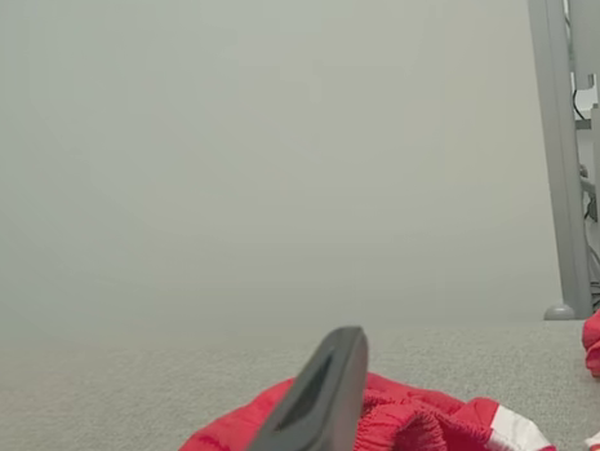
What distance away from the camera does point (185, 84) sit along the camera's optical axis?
0.825 metres

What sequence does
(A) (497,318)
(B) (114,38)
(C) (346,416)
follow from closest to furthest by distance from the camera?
(C) (346,416) < (A) (497,318) < (B) (114,38)

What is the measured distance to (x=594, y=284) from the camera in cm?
69.3

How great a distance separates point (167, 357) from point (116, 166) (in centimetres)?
42.2

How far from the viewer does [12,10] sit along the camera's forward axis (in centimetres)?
89.2

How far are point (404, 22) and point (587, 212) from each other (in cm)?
28.4

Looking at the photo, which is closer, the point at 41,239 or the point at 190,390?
the point at 190,390

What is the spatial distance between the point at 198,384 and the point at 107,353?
157 millimetres

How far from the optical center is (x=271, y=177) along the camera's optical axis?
2.687 ft

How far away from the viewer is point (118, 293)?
0.998m

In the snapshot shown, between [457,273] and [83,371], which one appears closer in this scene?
[83,371]

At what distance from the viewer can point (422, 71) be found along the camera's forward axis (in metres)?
0.691

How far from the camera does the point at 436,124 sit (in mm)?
703

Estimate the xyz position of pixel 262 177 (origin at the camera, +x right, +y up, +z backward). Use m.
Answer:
(-0.041, 0.056, -0.824)

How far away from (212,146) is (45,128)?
23.4cm

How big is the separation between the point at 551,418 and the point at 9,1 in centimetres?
82.0

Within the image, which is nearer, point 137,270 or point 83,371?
point 83,371

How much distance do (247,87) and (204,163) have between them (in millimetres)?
118

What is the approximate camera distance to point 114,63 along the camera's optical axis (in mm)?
857

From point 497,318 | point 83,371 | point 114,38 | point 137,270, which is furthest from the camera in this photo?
point 137,270

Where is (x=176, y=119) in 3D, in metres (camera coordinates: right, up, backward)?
(-0.139, 0.124, -0.847)

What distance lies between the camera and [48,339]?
1.092 meters

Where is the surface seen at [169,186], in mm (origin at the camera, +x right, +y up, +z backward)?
(-156, 46, -889)
